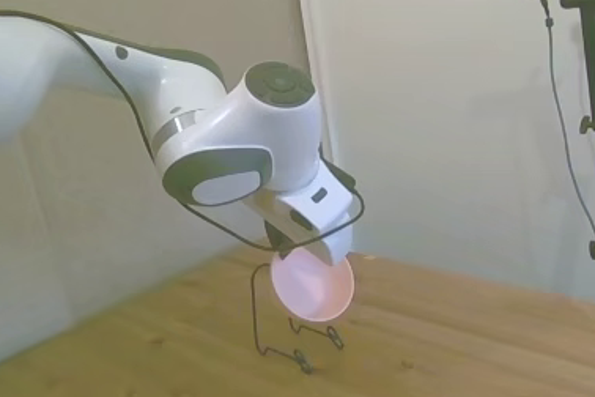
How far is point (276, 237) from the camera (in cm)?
84.0
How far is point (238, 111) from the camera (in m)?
0.602
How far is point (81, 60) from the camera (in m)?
0.578
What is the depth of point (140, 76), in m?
0.638
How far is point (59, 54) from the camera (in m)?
0.534
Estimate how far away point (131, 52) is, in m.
0.622
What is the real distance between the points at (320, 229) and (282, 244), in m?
0.161
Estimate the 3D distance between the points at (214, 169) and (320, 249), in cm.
20.8
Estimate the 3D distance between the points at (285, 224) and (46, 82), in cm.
34.9
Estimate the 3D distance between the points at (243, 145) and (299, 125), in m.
0.060
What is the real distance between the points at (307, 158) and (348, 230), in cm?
12.6
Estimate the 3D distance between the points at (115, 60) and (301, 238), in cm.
30.4
